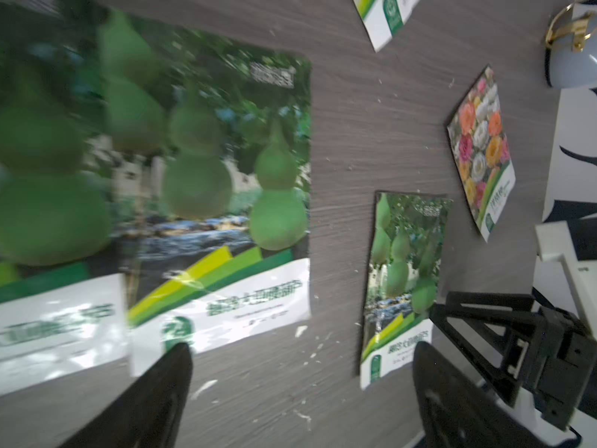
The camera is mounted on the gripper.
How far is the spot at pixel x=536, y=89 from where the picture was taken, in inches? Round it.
It's 14 inches away.
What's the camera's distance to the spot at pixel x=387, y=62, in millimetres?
About 202 millimetres from the camera.
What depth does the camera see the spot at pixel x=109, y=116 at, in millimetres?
About 114 millimetres.
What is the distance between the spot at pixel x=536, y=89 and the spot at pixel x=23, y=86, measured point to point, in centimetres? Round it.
roughly 55 centimetres
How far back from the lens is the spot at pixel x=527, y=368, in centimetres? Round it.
Somewhere near 19 centimetres.
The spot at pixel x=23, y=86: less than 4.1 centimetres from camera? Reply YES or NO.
NO.
